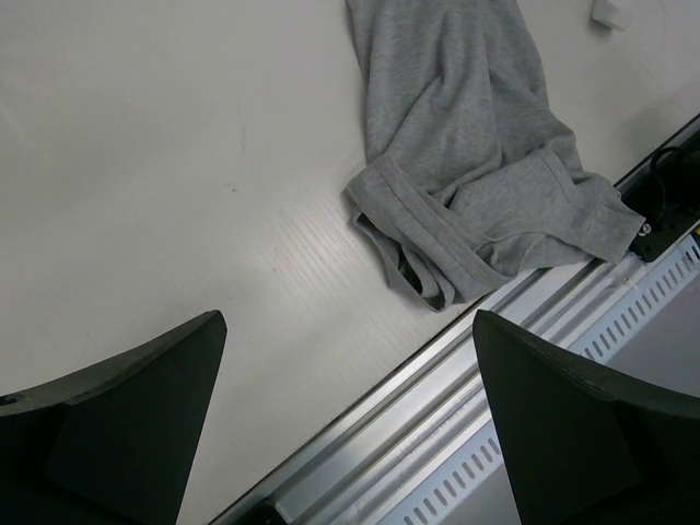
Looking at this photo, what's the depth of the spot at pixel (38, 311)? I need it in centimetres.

31.3 cm

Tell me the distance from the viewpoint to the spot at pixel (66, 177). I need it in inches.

12.7 in

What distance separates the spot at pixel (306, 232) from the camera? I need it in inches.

14.2 in

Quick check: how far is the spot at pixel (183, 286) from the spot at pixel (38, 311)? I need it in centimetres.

10.3 cm

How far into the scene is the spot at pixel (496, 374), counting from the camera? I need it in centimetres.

12.9 cm

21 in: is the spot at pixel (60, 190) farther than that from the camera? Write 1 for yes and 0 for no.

0

